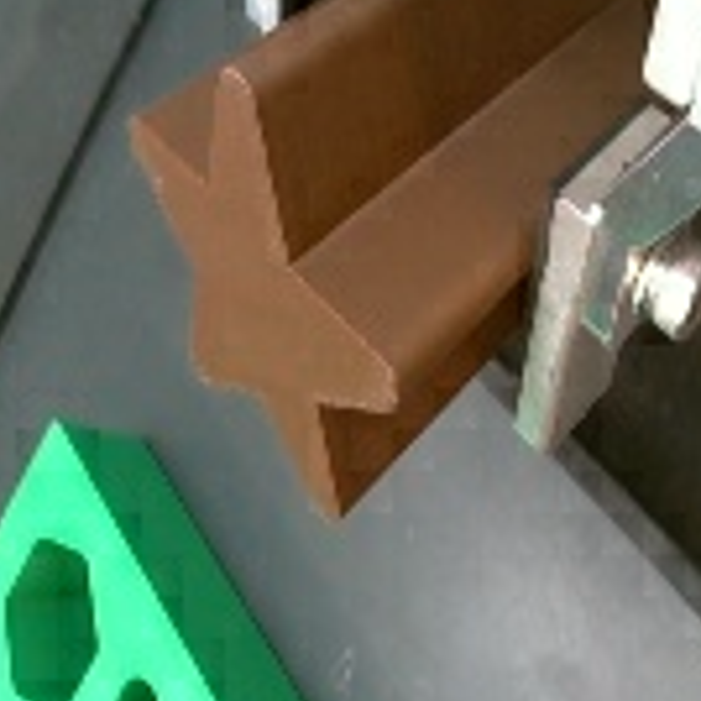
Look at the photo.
Need the closer of the point at 332,541 and the point at 311,238 to the camera.

The point at 311,238.

please estimate depth for the point at 473,81
(Unit: mm)

144 mm or so.

Find out if the point at 164,677 is farther than 700 mm from the camera
Return a boolean.

false

What's the range from the camera to the point at 206,646? (Unit: mm)

The point at 206,646 sits about 294 mm away.

The point at 536,489 is how far from the point at 206,646? (Unit: mm)

Straight line: 126 mm.

how far between the point at 473,81 and the point at 81,457
(Unit: mm)

My estimate is 229 mm.

depth from camera for the point at 81,457
(Unit: mm)

323 mm from the camera.

Give me the range from the camera to the point at 536,489. (Unit: mm)

Somewhere near 283 mm.

